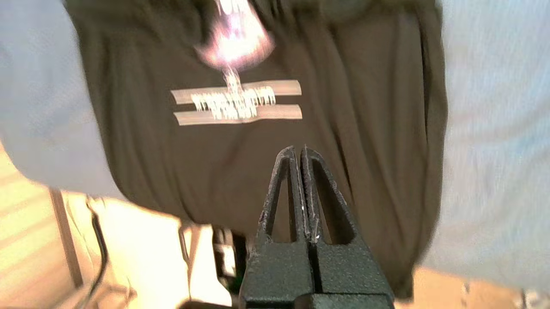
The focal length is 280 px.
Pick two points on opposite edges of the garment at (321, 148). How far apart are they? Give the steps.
True size ≈ 42.4 cm
Edge pixels: (104, 147), (442, 149)
Size in pixels = √((442 - 104)² + (149 - 147)²) = 338 px
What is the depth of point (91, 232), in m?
1.362
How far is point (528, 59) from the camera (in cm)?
24.8
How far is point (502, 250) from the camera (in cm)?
31.6
